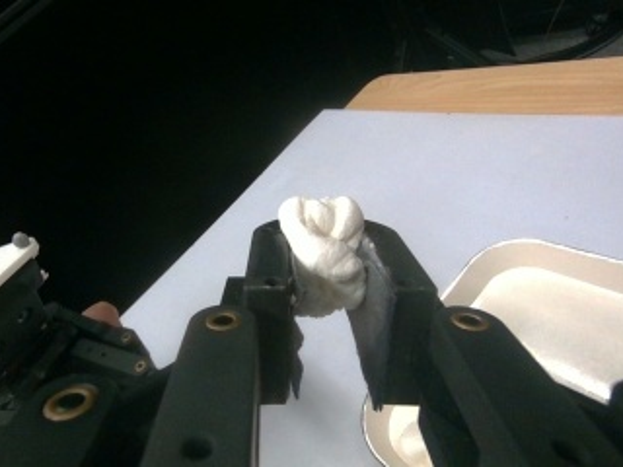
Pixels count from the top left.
(1) Give me the range from the camera to the tray at <549, 292>. A rough figure will do.
Solution: 248 millimeters
(2) What's the camera's distance to the point at <518, 222>? A rough figure will do.
Solution: 292 millimeters
(3) Is the distance from the camera to the point at <240, 115> greater than the distance to the point at <536, 209>?
Solution: yes
(4) Compare the point at <6, 386> with the point at <211, 84>: which one is closer to the camera?
Solution: the point at <6, 386>
(5) What's the depth of the point at <172, 80> in this frame? A rough figure will do.
Solution: 1001 millimeters
(6) Camera-to-point at <372, 71> range? A rough figure will do.
Solution: 1369 millimeters
(7) What's the as-the-crow-flies distance from the tray at <549, 292> to the point at <6, 386>? A rough figure will do.
Solution: 287 millimeters
